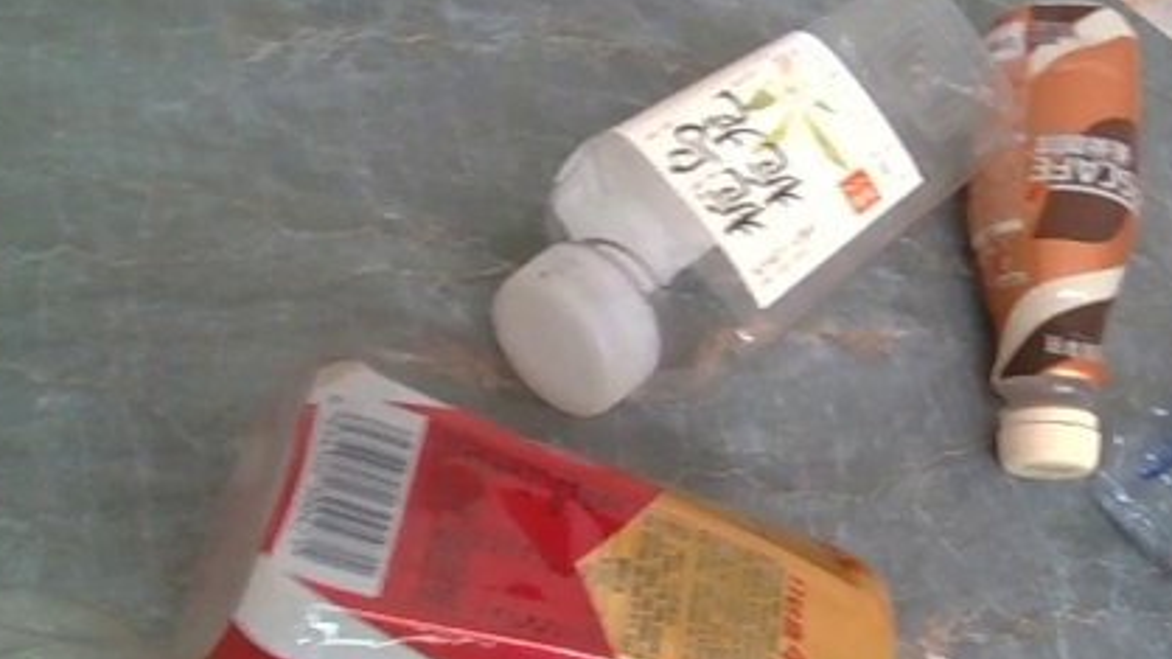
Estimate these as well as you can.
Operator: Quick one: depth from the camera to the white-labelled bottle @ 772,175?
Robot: about 29.0 centimetres
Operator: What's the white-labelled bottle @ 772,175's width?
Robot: about 6.6 centimetres
